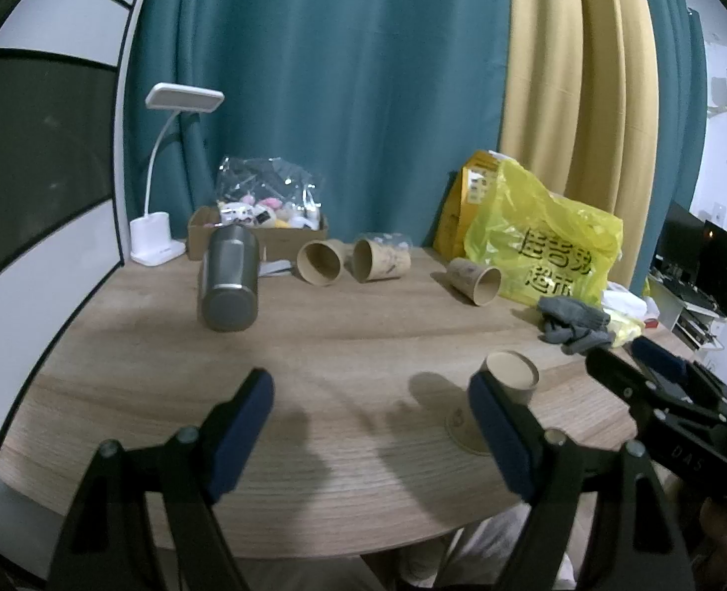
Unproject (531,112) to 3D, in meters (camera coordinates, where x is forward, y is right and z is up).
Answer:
(0.585, 0.428, 0.468)

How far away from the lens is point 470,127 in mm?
591

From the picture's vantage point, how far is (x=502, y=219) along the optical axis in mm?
522

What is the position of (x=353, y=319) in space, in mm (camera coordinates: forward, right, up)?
(413, -14, -33)

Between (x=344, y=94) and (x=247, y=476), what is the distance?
25.01 inches

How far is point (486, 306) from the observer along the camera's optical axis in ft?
1.635

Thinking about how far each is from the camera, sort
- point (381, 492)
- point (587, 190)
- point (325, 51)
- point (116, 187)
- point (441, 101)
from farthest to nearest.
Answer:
point (587, 190) > point (441, 101) > point (325, 51) > point (116, 187) > point (381, 492)

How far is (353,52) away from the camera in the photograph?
1.528 ft

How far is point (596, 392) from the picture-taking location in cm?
31.6

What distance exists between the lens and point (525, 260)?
1.703 ft

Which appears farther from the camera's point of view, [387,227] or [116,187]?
[387,227]

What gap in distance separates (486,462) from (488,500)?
0.136ft

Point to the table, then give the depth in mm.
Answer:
(350, 332), 384 mm

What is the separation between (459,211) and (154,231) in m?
0.615

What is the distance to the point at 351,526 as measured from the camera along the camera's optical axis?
0.562ft

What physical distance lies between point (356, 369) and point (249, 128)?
1.578 feet

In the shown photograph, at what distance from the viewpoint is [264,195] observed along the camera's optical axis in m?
0.522

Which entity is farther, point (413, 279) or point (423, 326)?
point (413, 279)
